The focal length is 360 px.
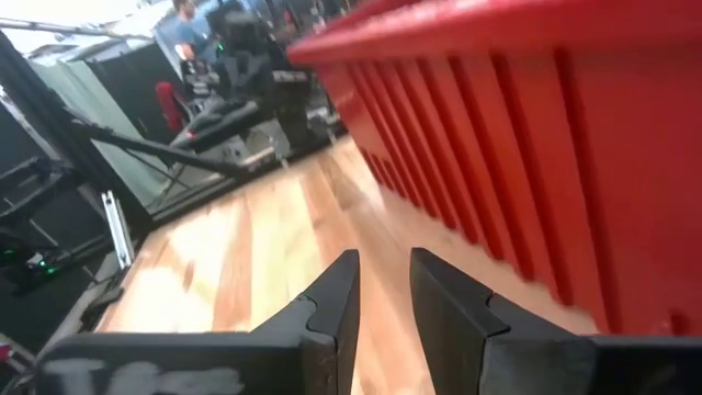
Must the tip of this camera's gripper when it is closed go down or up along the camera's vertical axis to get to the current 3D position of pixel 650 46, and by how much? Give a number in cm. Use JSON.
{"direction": "up", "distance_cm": 5.9}

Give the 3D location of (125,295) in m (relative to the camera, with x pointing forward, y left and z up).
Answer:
(0.516, 0.331, -0.141)

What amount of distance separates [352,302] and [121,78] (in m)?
5.68

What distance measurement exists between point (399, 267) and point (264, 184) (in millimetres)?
410

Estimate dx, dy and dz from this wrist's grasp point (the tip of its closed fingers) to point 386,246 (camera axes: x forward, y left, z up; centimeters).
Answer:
(26.0, -2.6, -3.0)

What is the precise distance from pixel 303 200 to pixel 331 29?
0.24m

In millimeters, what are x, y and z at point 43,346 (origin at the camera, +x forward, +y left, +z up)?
(2291, 2008, -955)

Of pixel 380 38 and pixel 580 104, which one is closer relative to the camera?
pixel 580 104

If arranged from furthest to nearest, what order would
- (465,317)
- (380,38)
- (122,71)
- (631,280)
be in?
(122,71) > (380,38) > (631,280) > (465,317)

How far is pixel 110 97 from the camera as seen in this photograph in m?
4.45

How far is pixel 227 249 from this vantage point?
0.51m

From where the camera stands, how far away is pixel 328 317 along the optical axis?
0.06 meters

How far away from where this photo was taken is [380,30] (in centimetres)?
20.2

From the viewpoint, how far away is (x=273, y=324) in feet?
0.20

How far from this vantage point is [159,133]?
4.94 meters

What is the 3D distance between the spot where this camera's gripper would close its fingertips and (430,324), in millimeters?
27

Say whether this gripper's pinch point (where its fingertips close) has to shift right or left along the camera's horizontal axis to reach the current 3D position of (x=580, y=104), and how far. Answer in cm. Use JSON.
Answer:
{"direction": "right", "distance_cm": 7.1}

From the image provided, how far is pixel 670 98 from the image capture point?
98 millimetres

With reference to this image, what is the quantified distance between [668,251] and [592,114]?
0.196ft

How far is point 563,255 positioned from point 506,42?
5.21 inches

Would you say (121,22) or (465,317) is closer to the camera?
(465,317)

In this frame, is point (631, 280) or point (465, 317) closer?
point (465, 317)

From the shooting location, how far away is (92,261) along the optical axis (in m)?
0.70

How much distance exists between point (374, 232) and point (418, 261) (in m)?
0.30

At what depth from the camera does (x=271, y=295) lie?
375 mm

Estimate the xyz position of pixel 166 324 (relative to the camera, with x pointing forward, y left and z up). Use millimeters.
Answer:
(409, 215, -145)

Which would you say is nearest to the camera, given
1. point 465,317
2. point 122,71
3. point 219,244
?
point 465,317
